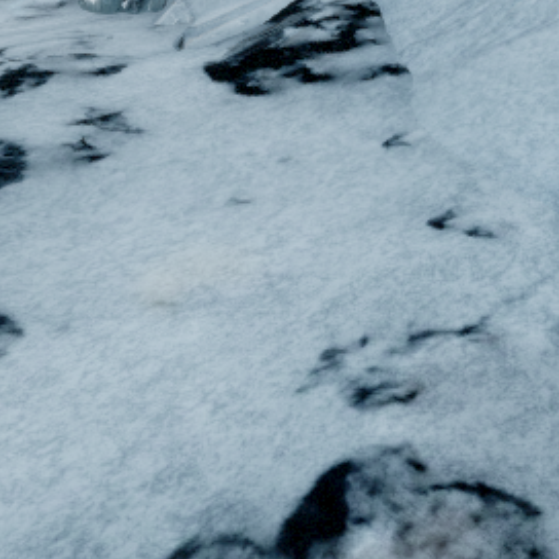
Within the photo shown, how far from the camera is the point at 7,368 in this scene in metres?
2.77

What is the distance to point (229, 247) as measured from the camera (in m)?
3.65

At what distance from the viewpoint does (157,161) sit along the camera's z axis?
191 inches

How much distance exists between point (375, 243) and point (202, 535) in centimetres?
197

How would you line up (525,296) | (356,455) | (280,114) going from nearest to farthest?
(356,455) < (525,296) < (280,114)

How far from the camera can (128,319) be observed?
3.07 meters

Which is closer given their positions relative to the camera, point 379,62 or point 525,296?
point 525,296

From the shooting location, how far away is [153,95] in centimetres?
604

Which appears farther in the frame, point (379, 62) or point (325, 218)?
point (379, 62)

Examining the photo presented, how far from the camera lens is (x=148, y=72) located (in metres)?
6.63

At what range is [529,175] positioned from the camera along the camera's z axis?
373cm

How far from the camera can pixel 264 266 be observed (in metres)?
3.41

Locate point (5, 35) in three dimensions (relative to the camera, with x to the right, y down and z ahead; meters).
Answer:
(-4.54, -3.89, 11.84)

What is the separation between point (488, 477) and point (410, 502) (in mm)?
262

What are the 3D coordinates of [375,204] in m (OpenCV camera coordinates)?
(0.54, -0.39, 3.85)

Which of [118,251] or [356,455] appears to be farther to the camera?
[118,251]

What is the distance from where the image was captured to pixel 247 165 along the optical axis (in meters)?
4.63

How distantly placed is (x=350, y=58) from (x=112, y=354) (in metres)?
4.06

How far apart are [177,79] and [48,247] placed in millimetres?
2950

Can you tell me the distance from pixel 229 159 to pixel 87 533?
324 cm

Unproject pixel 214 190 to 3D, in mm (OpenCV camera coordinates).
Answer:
(-411, -528, 4356)

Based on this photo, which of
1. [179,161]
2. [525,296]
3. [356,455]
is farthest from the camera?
[179,161]

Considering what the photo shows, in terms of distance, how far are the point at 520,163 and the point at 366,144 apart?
3.66ft
